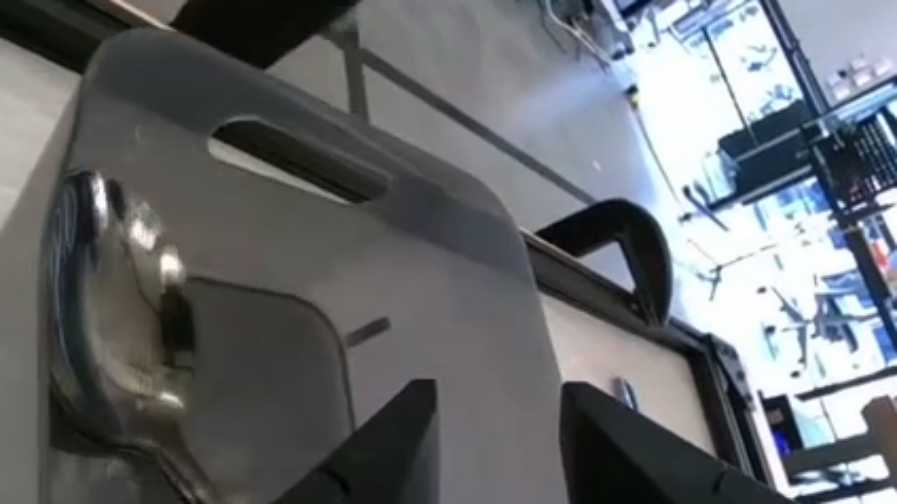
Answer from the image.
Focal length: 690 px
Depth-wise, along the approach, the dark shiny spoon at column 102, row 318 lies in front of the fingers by 5.1cm.
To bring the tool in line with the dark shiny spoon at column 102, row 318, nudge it left.
